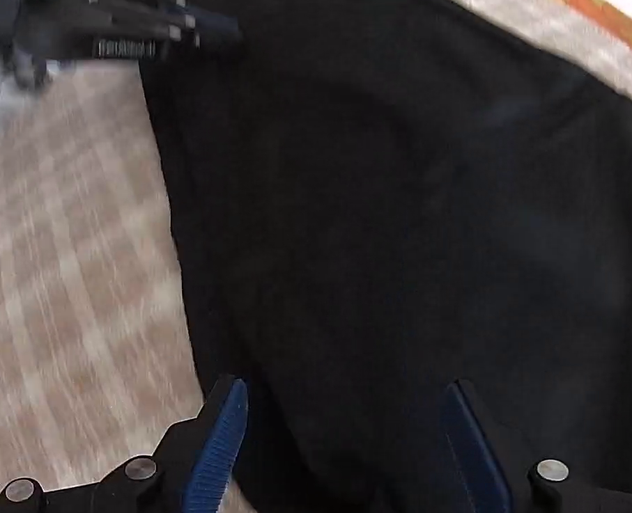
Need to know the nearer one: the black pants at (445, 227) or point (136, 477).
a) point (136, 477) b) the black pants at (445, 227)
a
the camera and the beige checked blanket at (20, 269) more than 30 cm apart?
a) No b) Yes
a
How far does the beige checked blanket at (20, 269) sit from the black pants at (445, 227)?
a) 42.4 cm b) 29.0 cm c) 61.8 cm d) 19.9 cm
d
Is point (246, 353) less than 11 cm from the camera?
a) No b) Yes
a
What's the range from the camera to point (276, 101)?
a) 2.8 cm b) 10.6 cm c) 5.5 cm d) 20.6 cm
d
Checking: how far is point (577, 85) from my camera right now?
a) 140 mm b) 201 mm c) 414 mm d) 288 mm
b
